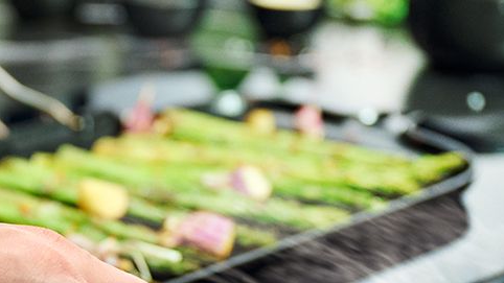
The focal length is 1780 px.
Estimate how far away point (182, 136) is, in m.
1.14
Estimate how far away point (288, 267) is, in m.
0.91
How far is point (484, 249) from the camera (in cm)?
95.2
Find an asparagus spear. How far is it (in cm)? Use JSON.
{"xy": [266, 163], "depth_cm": 107.4}
